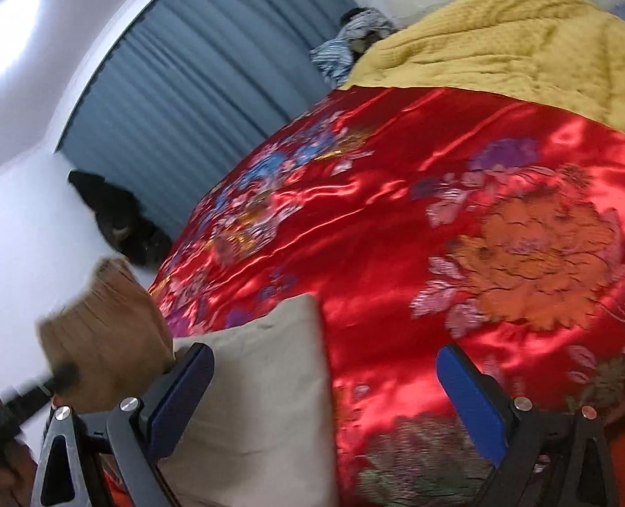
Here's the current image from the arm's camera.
Tell me how far into the scene the spot at pixel (375, 283) sits, measured from the camera.
Answer:
25.5cm
Tell me how far into the scene the spot at pixel (111, 118) sits, measured from the camera.
Answer:
203.3cm
Tell me how far into the scene the spot at pixel (362, 295) sits, measured from the camera.
Answer:
25.6cm
Tell me how far into the scene the spot at pixel (391, 243) sits, measured from the camera.
Answer:
27.3cm
